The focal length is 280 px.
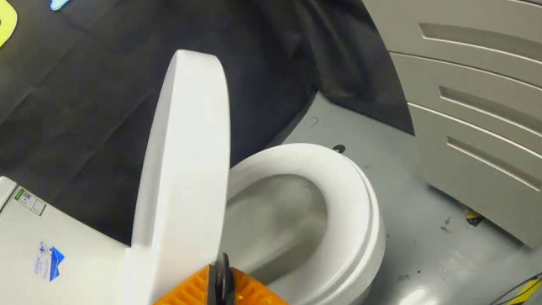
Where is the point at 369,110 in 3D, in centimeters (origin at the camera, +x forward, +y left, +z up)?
(108.4, -41.2, 19.6)

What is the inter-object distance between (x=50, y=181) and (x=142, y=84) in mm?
611

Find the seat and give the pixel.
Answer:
(343,218)

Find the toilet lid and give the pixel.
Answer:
[182, 164]

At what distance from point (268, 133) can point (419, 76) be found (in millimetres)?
899

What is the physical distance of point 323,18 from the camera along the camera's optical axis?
0.973m

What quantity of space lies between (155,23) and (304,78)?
0.734 metres

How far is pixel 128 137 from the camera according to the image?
39.00 inches

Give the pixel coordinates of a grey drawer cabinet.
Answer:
(486,101)

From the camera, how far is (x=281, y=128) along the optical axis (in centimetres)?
127.8

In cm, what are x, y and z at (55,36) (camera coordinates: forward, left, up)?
(74.0, 82.1, 54.0)

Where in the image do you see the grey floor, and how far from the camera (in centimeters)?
(428, 260), 55.1 centimeters

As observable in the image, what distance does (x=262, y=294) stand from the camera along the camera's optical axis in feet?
0.354

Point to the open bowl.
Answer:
[281, 231]

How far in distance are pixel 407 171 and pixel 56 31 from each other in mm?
1380

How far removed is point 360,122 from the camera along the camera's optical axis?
0.987m

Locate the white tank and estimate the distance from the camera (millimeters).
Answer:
(33,265), 269 millimeters

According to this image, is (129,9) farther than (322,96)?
No

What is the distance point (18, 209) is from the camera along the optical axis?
32.0 centimetres

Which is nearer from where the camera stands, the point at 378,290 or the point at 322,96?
the point at 378,290

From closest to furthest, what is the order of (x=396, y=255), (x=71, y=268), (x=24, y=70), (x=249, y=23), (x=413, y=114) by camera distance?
(x=71, y=268), (x=413, y=114), (x=396, y=255), (x=24, y=70), (x=249, y=23)

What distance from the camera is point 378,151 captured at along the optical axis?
858 millimetres

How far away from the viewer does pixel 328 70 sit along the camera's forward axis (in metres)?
1.170
